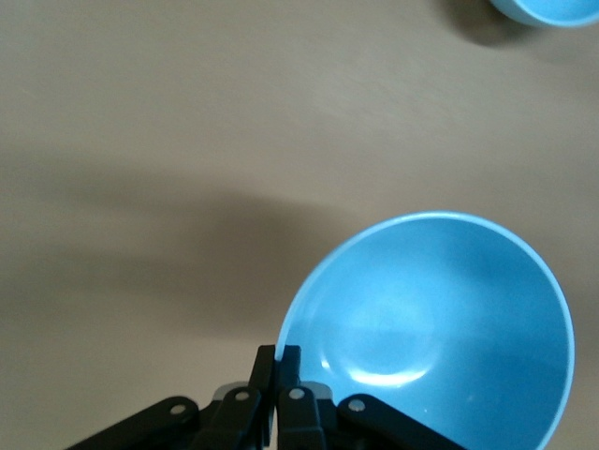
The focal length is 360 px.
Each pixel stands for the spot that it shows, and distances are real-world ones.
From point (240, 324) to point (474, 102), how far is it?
0.994ft

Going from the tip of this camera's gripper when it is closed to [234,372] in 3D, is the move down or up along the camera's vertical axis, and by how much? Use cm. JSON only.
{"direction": "down", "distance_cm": 8.5}

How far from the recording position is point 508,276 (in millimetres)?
172

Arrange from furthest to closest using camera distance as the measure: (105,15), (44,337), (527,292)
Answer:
1. (44,337)
2. (105,15)
3. (527,292)

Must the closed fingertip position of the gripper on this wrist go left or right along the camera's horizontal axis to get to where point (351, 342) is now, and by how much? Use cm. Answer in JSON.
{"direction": "right", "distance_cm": 3.6}

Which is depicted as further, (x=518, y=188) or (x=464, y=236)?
(x=518, y=188)

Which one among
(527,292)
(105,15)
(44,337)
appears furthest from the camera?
(44,337)

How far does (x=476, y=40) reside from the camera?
1.021ft

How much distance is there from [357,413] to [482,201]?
1.007ft

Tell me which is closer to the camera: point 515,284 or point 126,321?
point 515,284

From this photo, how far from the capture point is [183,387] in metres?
0.369

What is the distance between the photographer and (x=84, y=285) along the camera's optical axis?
1.069ft

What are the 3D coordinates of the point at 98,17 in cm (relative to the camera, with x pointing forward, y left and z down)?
(27.1, 15.3, -15.9)

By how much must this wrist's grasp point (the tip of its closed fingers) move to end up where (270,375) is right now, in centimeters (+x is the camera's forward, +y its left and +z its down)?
(-2.9, 0.2, -0.8)

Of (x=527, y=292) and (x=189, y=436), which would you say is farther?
(x=527, y=292)

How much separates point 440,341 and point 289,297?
183 mm

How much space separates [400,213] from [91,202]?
0.276 meters

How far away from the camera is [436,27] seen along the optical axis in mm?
304

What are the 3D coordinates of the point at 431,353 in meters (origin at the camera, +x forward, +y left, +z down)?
(0.195, -0.070, 0.067)

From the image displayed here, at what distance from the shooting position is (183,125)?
0.983ft

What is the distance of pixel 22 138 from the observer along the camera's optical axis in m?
0.286

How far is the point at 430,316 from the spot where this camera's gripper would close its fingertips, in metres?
0.086

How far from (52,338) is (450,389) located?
1.130ft

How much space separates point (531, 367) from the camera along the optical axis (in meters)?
0.169

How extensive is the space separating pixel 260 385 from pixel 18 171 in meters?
0.291

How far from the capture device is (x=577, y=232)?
378mm

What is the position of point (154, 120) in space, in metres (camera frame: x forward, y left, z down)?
(0.295, 0.121, -0.089)
